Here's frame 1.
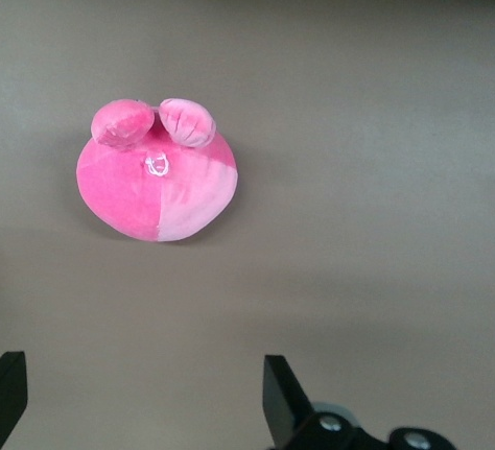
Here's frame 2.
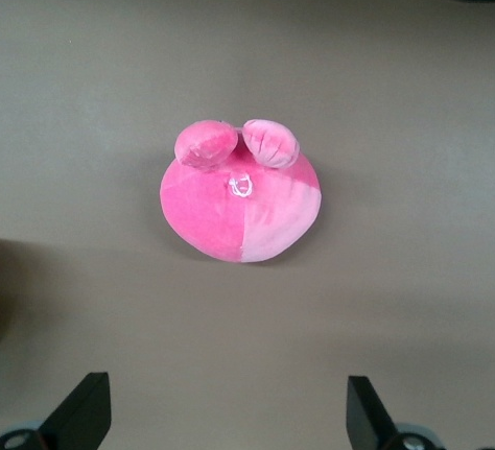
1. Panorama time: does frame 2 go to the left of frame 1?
Yes
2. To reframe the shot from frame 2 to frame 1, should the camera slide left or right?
Right
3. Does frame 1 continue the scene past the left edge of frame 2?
No
